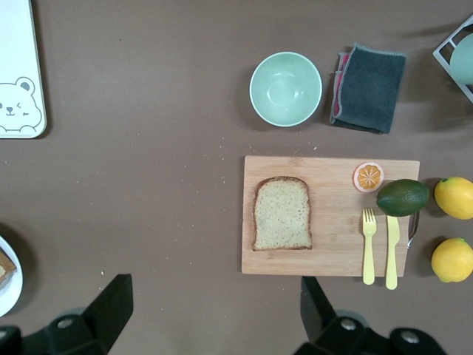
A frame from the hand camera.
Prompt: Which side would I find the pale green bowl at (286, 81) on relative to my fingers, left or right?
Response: Right

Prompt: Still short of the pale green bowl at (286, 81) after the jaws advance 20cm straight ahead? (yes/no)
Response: Yes

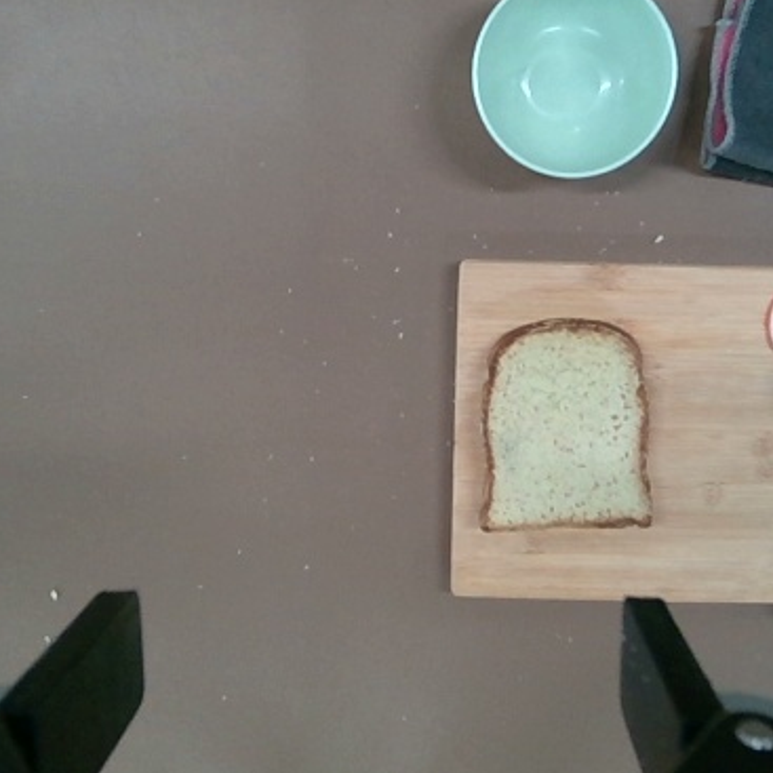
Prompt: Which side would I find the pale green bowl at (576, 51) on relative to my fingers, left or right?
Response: Right

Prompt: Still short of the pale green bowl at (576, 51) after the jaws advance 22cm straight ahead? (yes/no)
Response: Yes

